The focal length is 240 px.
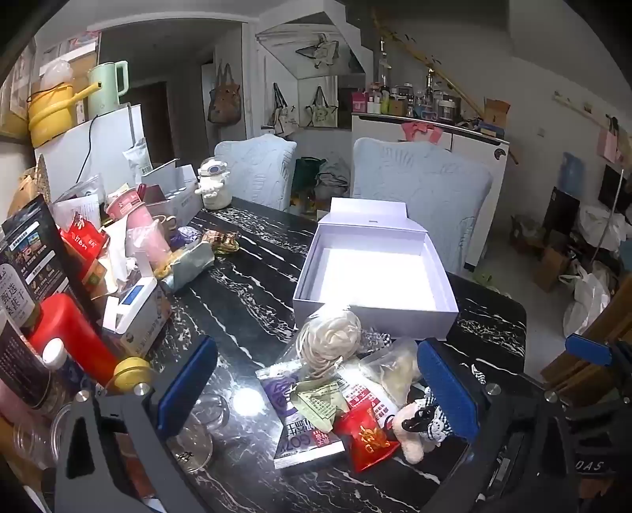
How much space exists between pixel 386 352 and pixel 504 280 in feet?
5.940

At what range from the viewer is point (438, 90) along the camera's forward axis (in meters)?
1.297

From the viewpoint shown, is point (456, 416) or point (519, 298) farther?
point (519, 298)

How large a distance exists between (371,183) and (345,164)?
156.5 cm

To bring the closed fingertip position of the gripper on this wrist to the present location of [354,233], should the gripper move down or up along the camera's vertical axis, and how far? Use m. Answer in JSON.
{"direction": "up", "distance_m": 0.101}

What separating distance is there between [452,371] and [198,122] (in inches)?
138.43

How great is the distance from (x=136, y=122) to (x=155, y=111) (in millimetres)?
2949

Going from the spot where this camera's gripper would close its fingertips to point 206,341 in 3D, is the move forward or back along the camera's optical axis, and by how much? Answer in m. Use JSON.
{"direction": "back", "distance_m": 0.037}

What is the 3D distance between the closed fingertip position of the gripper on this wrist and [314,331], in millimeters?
139

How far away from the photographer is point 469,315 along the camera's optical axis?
33.6cm

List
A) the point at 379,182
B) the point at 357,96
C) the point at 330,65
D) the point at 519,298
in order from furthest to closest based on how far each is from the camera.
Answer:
the point at 330,65
the point at 357,96
the point at 519,298
the point at 379,182

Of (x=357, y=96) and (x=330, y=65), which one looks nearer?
(x=357, y=96)

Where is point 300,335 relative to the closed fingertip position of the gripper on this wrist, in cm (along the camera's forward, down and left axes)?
(13.6, 4.2, 1.7)

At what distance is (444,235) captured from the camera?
0.618 metres

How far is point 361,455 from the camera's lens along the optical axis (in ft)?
0.578

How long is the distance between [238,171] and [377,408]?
0.854 meters

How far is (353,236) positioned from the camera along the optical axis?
47.6cm

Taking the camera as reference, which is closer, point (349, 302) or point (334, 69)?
point (349, 302)

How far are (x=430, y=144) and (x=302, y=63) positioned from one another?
81.44 inches

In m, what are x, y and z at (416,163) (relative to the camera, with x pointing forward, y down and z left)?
(0.644, -0.314, -0.307)

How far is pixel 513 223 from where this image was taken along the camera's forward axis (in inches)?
71.93

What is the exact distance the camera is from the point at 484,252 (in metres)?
1.652

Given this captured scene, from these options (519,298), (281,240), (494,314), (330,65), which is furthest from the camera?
(330,65)

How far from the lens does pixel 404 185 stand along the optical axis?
2.181 ft

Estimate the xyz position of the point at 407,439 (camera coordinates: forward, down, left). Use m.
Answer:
(0.177, 0.167, -0.089)

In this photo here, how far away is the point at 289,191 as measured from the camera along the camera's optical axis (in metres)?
0.705

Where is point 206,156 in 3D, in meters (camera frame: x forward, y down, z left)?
(2.769, -1.469, 1.444)
